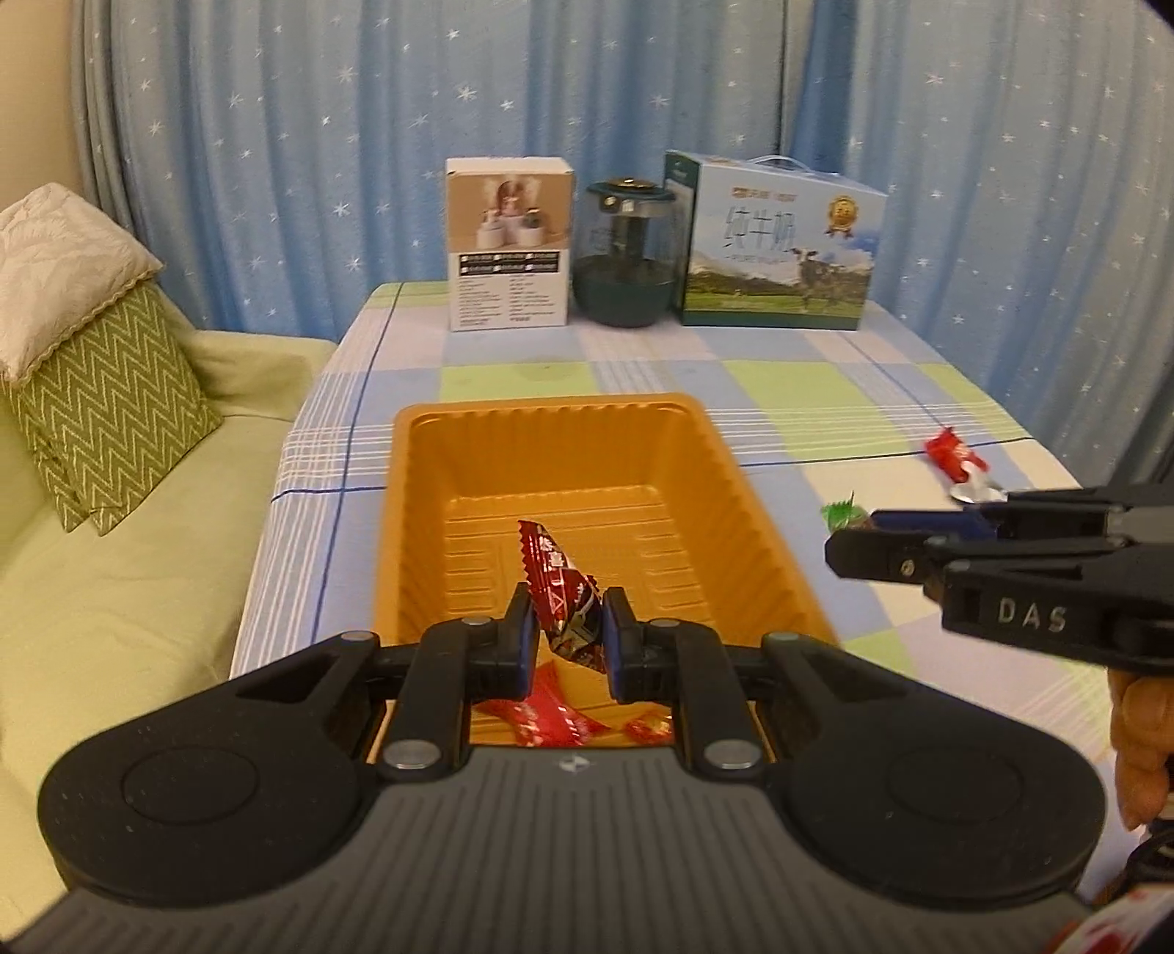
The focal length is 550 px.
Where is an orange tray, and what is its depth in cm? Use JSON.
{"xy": [551, 425], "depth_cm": 38.0}
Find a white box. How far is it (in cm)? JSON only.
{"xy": [507, 245], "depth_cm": 55.5}
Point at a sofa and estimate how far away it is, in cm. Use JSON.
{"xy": [147, 587], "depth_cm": 65.9}
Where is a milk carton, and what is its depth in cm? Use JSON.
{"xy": [777, 243], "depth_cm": 59.5}
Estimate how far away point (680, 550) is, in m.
0.364
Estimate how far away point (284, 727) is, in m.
0.060
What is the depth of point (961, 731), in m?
0.054
